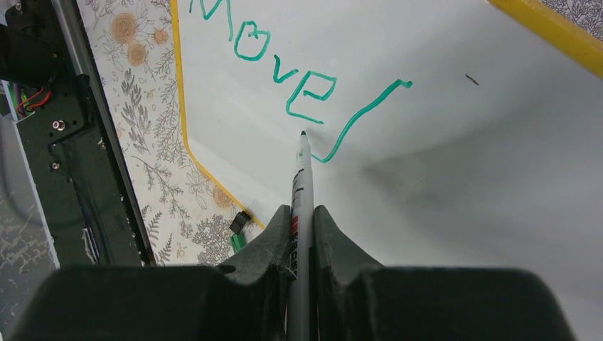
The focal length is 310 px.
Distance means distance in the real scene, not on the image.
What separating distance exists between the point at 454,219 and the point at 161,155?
341mm

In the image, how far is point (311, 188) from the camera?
0.480 ft

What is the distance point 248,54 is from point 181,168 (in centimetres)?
22.6

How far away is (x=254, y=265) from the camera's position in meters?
0.077

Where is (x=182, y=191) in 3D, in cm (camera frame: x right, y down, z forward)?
(-14.9, 2.1, 37.4)

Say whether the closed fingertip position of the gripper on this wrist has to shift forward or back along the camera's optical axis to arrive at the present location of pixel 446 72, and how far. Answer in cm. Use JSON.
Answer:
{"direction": "back", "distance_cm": 2.4}

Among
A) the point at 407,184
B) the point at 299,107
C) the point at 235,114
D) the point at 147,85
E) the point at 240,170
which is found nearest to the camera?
the point at 407,184

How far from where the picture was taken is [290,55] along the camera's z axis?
0.565ft

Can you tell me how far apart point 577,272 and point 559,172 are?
0.051 m

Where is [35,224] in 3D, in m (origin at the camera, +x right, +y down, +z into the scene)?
(-0.367, 0.068, 0.415)

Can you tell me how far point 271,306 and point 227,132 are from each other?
0.712ft

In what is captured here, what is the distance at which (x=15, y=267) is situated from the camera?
0.421 metres

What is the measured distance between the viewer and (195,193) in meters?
0.370

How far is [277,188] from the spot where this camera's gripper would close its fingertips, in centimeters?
11.7

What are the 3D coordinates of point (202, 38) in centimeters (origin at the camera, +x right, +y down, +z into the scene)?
(-7.0, -9.3, 20.9)

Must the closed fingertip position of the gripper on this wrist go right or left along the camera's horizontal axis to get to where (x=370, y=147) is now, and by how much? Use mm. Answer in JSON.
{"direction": "right", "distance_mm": 38}

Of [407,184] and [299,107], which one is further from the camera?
[299,107]

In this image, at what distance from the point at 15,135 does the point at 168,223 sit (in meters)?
0.266

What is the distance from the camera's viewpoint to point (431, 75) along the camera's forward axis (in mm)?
130

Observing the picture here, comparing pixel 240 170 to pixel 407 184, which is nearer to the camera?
pixel 407 184

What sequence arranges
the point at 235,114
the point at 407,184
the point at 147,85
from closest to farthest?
the point at 407,184 < the point at 235,114 < the point at 147,85

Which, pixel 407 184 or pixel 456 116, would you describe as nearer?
pixel 456 116

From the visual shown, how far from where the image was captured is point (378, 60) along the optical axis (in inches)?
5.60

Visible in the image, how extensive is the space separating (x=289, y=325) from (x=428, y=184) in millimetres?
106

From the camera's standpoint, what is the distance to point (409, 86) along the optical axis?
139 millimetres

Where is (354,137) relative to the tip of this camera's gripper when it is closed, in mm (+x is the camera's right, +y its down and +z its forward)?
(29, -39, 26)

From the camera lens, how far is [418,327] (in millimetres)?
30
